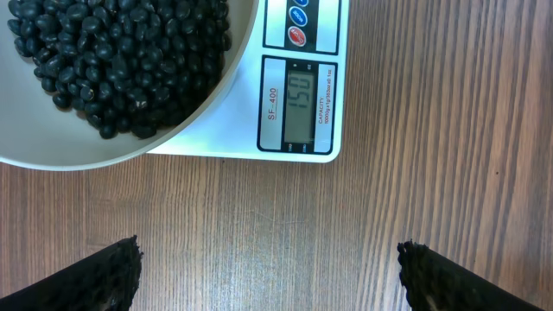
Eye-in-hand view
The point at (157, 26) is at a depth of 15.7 cm.
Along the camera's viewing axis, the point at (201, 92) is 17.0 cm out.
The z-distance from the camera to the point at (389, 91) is 22.1 cm.
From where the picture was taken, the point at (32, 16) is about 15.9 cm away.
